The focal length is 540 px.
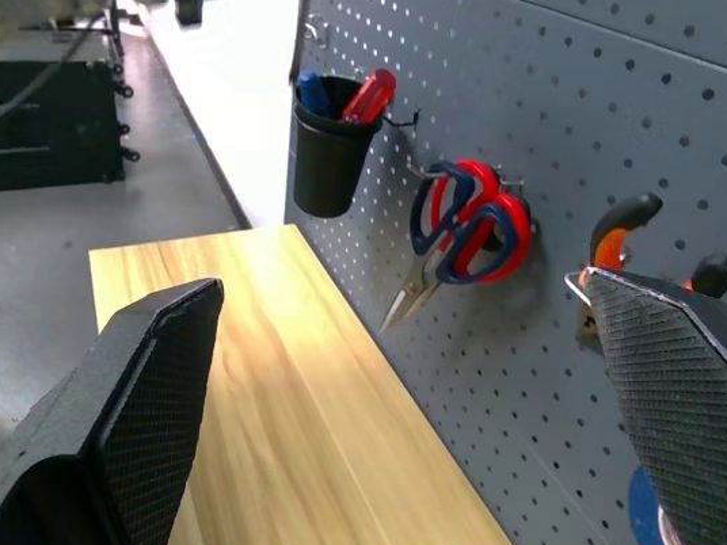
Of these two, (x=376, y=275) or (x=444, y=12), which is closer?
(x=444, y=12)

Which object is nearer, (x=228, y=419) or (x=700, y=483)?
(x=700, y=483)

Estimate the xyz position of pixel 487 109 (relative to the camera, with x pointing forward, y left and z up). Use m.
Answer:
(0.411, -0.097, 0.128)

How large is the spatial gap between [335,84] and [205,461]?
367 mm

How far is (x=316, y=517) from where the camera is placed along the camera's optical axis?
1.528 feet

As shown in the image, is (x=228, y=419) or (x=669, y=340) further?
(x=228, y=419)

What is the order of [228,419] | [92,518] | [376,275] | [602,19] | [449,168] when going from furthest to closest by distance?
[376,275], [228,419], [449,168], [602,19], [92,518]

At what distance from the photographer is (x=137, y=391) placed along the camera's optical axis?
0.07 meters

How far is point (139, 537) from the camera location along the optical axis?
0.222ft

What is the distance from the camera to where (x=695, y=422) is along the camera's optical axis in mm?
75

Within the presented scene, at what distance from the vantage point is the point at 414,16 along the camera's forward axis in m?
0.48

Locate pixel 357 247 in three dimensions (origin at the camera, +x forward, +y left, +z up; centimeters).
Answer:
(69.1, 0.8, 3.3)

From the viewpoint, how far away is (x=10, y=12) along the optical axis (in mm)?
290

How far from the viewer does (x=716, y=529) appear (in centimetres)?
7.1

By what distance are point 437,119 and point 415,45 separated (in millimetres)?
76

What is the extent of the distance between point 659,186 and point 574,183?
0.06 metres

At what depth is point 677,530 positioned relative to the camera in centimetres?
8.0

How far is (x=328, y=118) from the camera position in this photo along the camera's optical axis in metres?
0.46

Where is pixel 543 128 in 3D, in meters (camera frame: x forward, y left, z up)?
(0.364, -0.124, 0.100)

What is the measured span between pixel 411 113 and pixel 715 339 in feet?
1.52

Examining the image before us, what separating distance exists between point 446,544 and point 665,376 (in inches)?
17.00

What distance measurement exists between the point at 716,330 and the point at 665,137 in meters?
0.26

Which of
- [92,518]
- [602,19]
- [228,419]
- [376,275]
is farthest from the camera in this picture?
[376,275]
